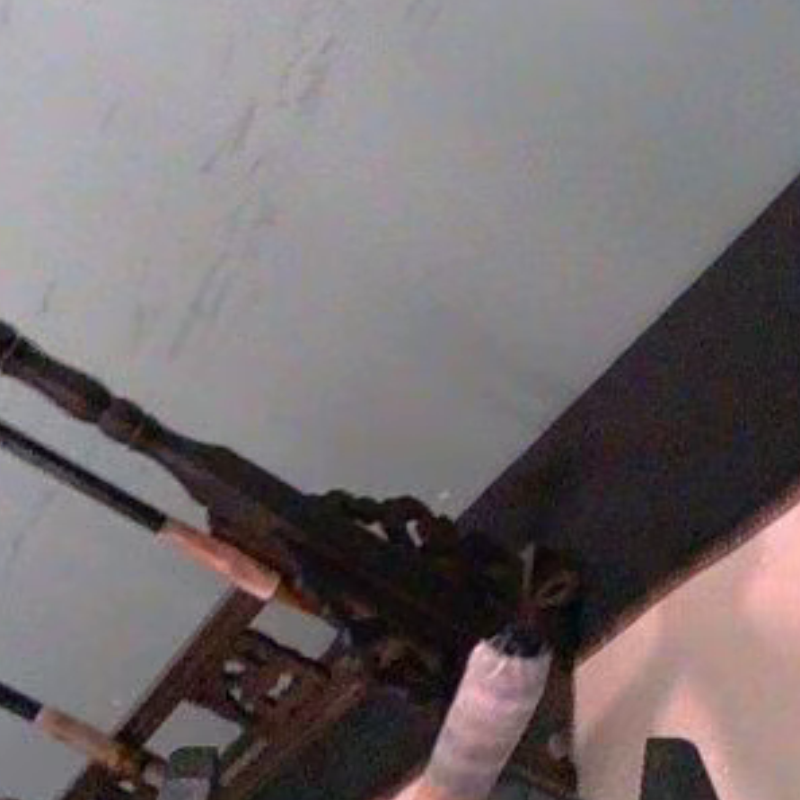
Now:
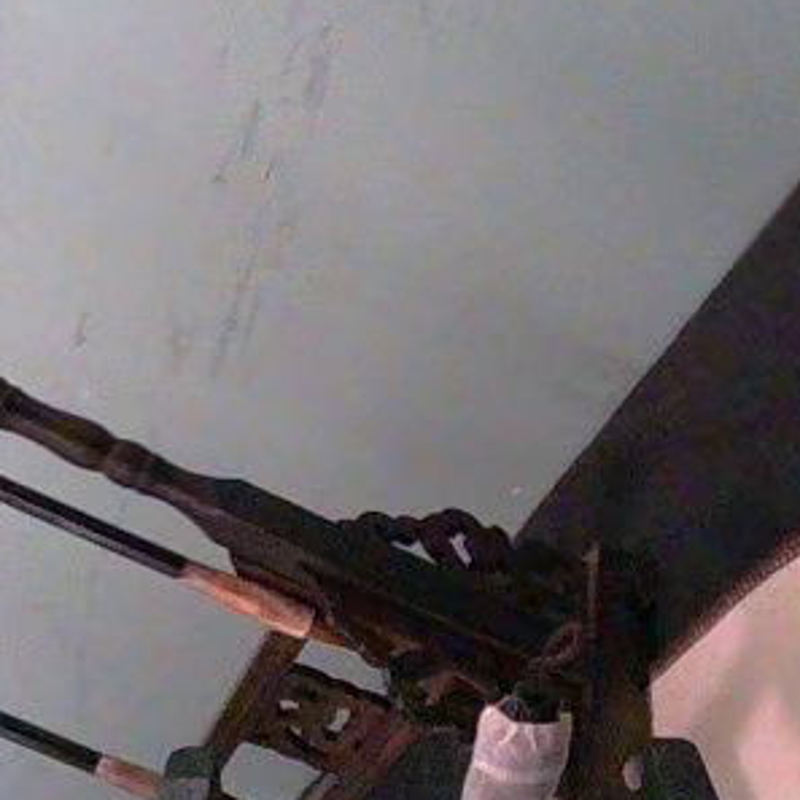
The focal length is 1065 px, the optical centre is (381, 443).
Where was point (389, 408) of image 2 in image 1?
[337, 404]
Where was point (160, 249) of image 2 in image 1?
[138, 228]
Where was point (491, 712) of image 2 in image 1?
[482, 648]
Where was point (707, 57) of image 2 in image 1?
[671, 115]
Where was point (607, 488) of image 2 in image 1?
[538, 497]
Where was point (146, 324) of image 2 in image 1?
[113, 299]
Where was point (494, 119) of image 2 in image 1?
[473, 146]
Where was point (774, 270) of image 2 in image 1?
[711, 312]
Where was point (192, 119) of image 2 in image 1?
[189, 109]
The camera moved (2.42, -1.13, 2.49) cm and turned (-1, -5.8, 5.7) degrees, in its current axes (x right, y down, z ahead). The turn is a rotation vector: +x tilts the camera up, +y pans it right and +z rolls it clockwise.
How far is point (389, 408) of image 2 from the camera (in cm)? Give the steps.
Match in image 1: (337, 404)
Lens distortion: small
Without the rotation = (337, 404) rotated by (1, 5.8, -5.7) degrees = (440, 385)
Parallax in x = 440 - 389 = 51 px
Pixels from centre = 440 - 381 = 59 px
Depth = (focal length · move right - pixels from centre · move ahead) / parallax = (1065 · 2.42 - 59 · 2.49) / 51 = (2577.3 - 146.91) / 51 = 2430.39 / 51 = 47.7 cm
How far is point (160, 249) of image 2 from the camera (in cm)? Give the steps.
Match in image 1: (138, 228)
Lens distortion: small
Without the rotation = (138, 228) rotated by (1, 5.8, -5.7) degrees = (228, 232)
Parallax in x = 228 - 160 = 68 px
Pixels from centre = 228 - 381 = -153 px
Depth = (focal length · move right - pixels from centre · move ahead) / parallax = (1065 · 2.42 - (-153) · 2.49) / 68 = (2577.3 - (-380.97)) / 68 = 2958.27 / 68 = 43.5 cm
